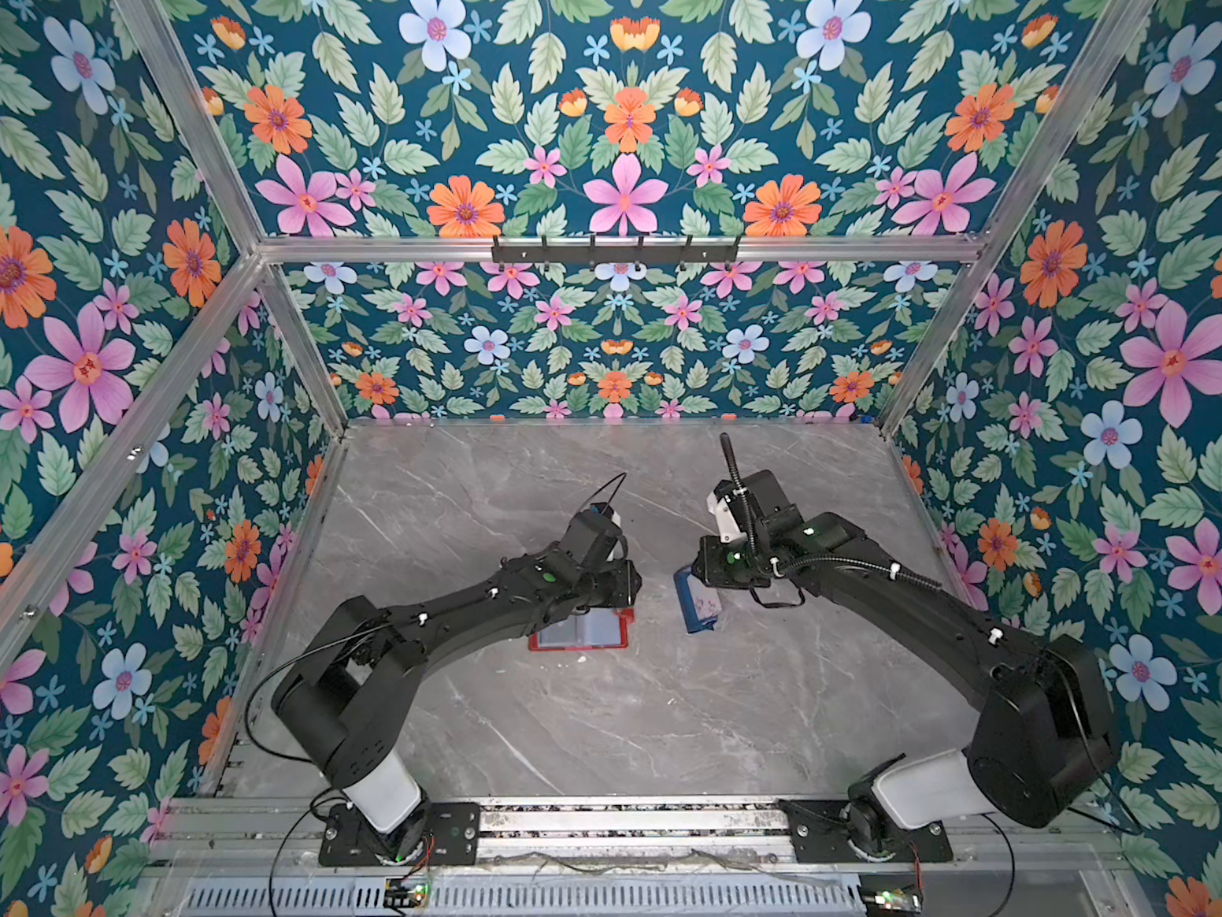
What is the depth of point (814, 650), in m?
0.92
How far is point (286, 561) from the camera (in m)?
1.08
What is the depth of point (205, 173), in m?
0.84
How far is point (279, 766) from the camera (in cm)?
81.9
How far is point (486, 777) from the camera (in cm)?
80.9
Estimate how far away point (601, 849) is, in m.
0.75
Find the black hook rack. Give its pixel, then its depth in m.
(500, 254), 0.934 m
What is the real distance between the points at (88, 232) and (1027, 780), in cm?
105.7
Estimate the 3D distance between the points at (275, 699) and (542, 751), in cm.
45.5
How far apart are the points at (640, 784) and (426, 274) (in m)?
0.88
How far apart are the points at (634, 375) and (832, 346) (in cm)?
38.9
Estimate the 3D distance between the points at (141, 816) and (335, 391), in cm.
77.8
